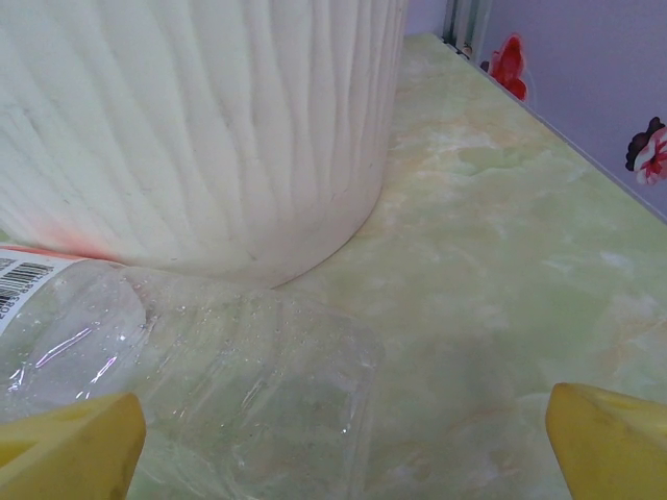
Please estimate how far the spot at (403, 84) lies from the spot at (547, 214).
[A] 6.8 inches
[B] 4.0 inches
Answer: A
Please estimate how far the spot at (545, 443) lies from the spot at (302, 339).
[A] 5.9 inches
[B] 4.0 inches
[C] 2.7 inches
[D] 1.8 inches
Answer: B
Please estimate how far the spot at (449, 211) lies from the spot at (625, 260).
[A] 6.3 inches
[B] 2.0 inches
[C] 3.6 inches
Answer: C
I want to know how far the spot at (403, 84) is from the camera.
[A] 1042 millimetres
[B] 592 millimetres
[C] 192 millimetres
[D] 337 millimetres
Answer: D
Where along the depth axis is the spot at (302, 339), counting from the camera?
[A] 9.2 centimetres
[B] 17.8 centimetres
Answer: B
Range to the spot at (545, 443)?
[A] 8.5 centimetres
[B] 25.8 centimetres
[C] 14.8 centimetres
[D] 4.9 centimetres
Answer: C
